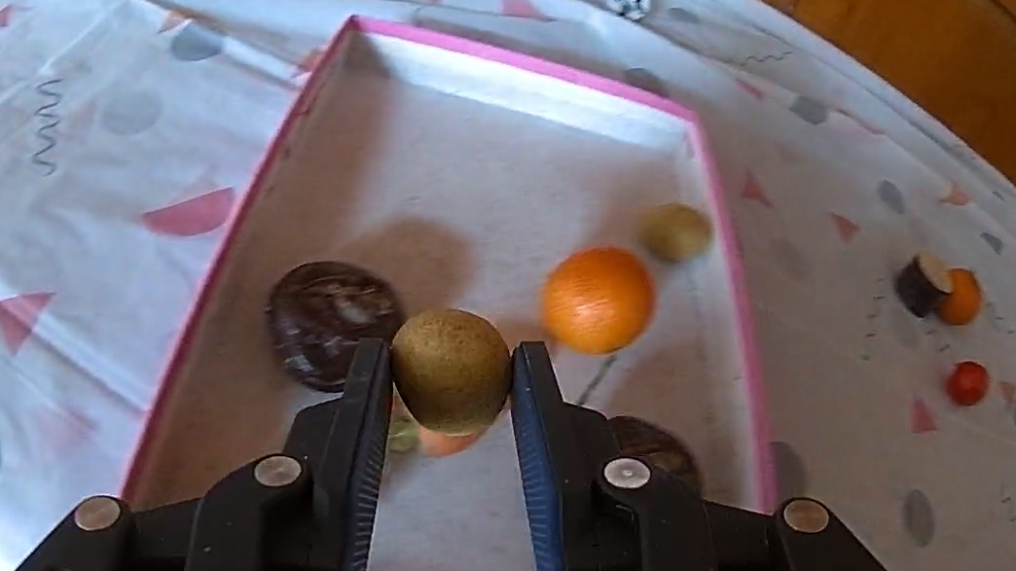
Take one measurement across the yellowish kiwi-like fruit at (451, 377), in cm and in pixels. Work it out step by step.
Actual size ≈ 2.4 cm
Edge pixels: (451, 309), (451, 435)
Size in pixels = 435 − 309 = 126 px
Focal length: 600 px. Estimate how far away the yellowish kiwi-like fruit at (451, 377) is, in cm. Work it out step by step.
Depth = focal length × actual size / size in pixels = 600 × 2.4 / 126 = 11.4 cm
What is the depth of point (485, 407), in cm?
10.7
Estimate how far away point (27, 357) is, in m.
0.163
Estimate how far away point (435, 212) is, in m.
0.245
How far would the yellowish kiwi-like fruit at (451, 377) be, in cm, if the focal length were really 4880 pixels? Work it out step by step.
Depth = focal length × actual size / size in pixels = 4880 × 2.4 / 126 = 93.0 cm
